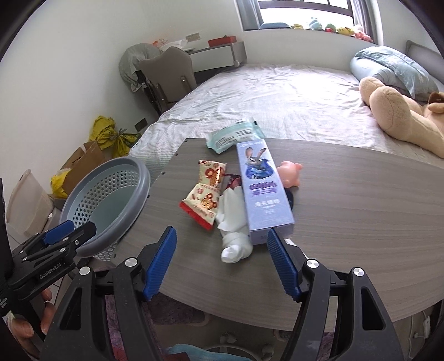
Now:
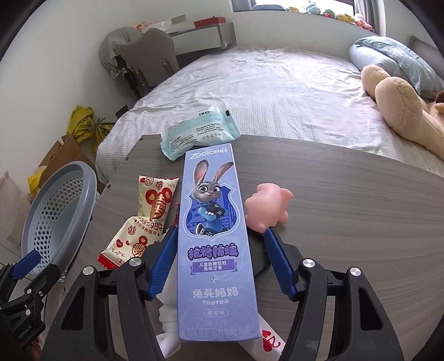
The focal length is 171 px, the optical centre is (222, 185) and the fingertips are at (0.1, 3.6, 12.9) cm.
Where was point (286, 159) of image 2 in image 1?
[297, 152]
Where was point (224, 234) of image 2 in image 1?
[268, 178]
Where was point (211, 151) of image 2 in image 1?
[252, 142]
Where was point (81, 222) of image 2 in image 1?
[140, 198]
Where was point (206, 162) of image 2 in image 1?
[251, 148]
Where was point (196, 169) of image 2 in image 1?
[246, 151]
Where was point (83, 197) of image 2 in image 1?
[142, 180]
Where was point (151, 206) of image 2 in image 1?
[209, 179]
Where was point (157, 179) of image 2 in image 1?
[213, 161]
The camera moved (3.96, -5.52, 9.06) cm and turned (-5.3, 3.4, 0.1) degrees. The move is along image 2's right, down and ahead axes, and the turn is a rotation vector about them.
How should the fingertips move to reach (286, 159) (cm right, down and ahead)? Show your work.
In image 1: (297, 152)
Lens distortion: too large to triangulate
Depth ≈ 19.1 cm
Right of the camera ≈ 7.6 cm
Down from the camera ≈ -3.1 cm
Offset = (right, down, depth) − fingertips = (7.6, -3.1, 19.1) − (0.1, 3.6, 12.9) = (7.5, -6.7, 6.2) cm
Is that point where the fingertips would close? no
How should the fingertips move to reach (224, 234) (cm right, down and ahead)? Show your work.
In image 1: (268, 178)
Lens distortion: small
With the camera's turn undone = (268, 178) rotated by (5.3, -3.4, -0.1) degrees = (258, 162)
Shift in y = 162 − 234 = -72 px
Pixels from centre = 162 − 185 = -23 px
Depth = (focal length × move down − pixels from centre × move ahead) ÷ shift = (171 × (-5.52) − (-23) × 9.06) ÷ (-72) = (-943.92 − (-208.38)) ÷ (-72) = -735.54 ÷ (-72) = 10.2 cm
Right of the camera = (x − centre x) × depth ÷ focal length = (224 − 222) × 10.2 ÷ 171 = 0.1 cm
Down from the camera = (y − centre y) × depth ÷ focal length = (234 − 185) × 10.2 ÷ 171 = 2.9 cm
Offset = (right, down, depth) − fingertips = (0.1, 2.9, 10.2) − (0.1, 3.6, 12.9) = (0.0, -0.7, -2.7) cm
Is that point where the fingertips would close? maybe
